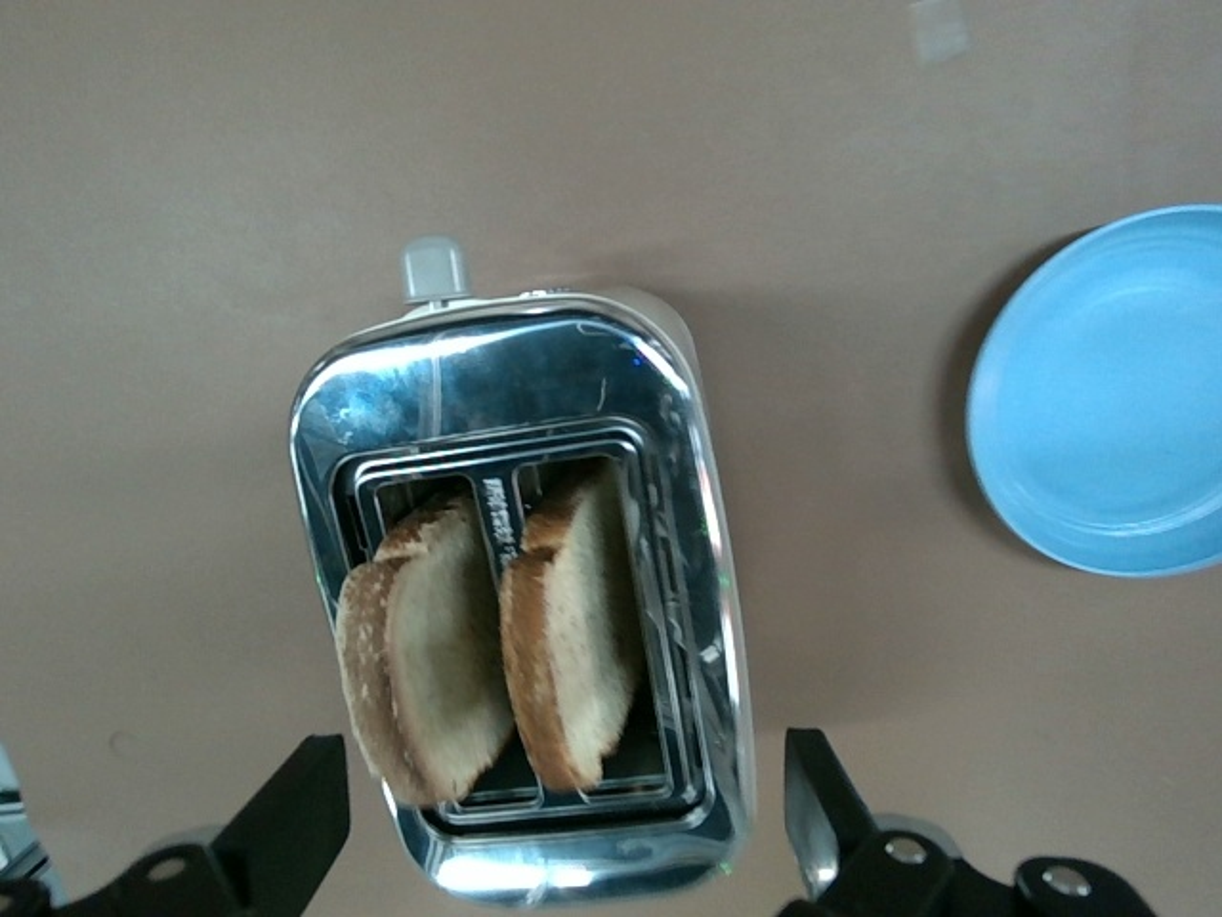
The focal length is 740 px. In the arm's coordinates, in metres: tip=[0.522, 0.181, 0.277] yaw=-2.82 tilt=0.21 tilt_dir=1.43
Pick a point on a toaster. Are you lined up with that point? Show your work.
Toaster: pixel (468, 392)
Where the gripper would land: (618, 547)
Error right in the picture ≈ -0.048 m
Error up in the picture ≈ 0.061 m
Picture right, in the arm's axes = (cos(yaw), sin(yaw)) = (cos(-2.82), sin(-2.82)) = (-0.949, -0.316)
Picture up, in the arm's axes = (-sin(yaw), cos(yaw)) = (0.316, -0.949)
Move = error right * picture right + error up * picture up = -0.048 * (-0.949, -0.316) + 0.061 * (0.316, -0.949) = (0.065, -0.043) m
Target = tip + move = (0.522, 0.181) + (0.065, -0.043) = (0.587, 0.138) m
Length of the move = sqrt(0.065^2 + (-0.043)^2) = 0.078 m
Lined up (within 0.02 m)? 0.078 >= 0.02, so no
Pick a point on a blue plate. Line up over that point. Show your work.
Blue plate: pixel (1096, 381)
Where the gripper would land: (618, 547)
Error right in the picture ≈ 0.250 m
Error up in the picture ≈ 0.037 m
Picture right, in the arm's axes = (cos(yaw), sin(yaw)) = (cos(-2.82), sin(-2.82)) = (-0.949, -0.316)
Picture up, in the arm's axes = (-sin(yaw), cos(yaw)) = (0.316, -0.949)
Move = error right * picture right + error up * picture up = 0.250 * (-0.949, -0.316) + 0.037 * (0.316, -0.949) = (-0.226, -0.114) m
Target = tip + move = (0.522, 0.181) + (-0.226, -0.114) = (0.296, 0.067) m
Length of the move = sqrt((-0.226)^2 + (-0.114)^2) = 0.253 m
Lined up before moving (within 0.02 m)? 0.253 >= 0.02, so no
